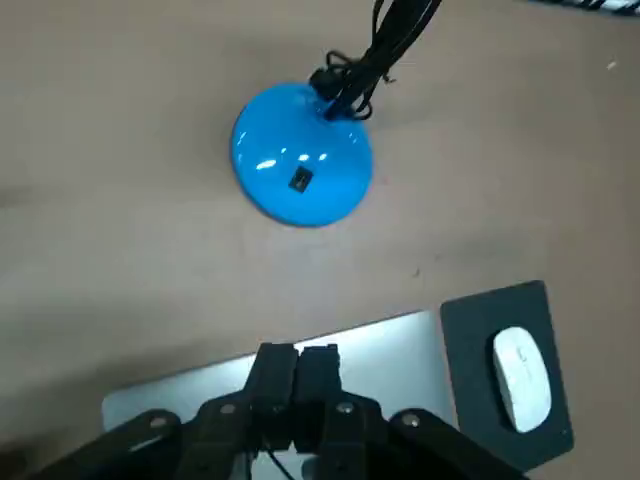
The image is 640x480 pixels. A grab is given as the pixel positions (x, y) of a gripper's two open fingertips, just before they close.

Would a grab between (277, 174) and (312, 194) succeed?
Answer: Yes

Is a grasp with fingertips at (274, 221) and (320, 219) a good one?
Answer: No

